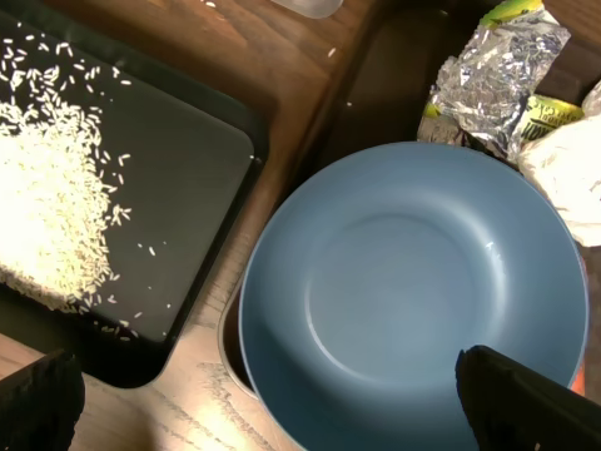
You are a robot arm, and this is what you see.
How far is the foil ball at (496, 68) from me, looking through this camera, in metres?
0.241
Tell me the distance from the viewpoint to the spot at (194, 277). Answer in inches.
10.8
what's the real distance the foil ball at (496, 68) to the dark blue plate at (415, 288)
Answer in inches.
5.7
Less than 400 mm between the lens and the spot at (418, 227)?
yes
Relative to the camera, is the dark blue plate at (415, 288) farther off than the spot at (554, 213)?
yes
